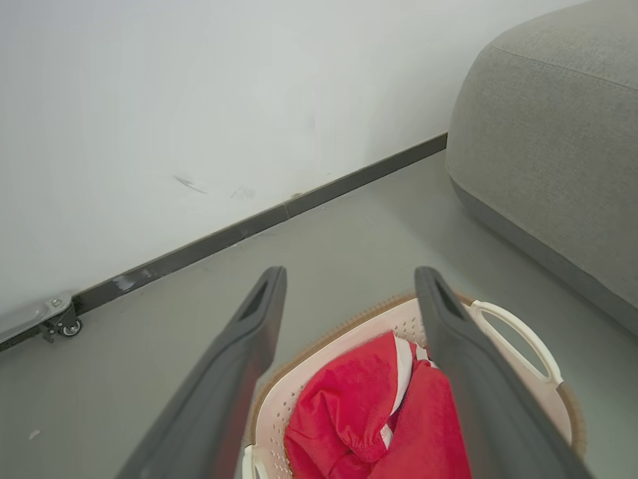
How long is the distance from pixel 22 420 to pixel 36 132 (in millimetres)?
492

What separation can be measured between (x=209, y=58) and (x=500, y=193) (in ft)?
1.77

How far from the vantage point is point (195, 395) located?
0.212 feet

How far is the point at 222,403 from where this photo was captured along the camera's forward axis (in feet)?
0.21

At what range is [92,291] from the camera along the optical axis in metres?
0.72

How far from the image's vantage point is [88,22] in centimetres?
49.0

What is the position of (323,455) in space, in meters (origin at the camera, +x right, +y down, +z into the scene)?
(0.004, 0.251, 0.363)

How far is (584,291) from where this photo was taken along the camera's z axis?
1.459 feet

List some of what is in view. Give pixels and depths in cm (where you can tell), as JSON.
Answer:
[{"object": "clothing", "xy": [357, 420], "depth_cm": 36.6}, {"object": "basket", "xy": [517, 332]}]

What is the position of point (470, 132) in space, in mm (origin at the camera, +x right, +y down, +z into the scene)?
(255, -182, 525)

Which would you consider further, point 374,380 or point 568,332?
point 568,332

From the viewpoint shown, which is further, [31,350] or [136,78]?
[31,350]

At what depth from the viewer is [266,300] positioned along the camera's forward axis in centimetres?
9.2

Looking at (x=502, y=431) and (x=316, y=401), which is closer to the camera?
(x=502, y=431)

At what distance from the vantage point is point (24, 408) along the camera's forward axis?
59.4cm

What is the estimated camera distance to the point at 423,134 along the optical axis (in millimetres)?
854

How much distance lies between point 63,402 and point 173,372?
0.665 ft

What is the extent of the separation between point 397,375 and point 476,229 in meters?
0.43
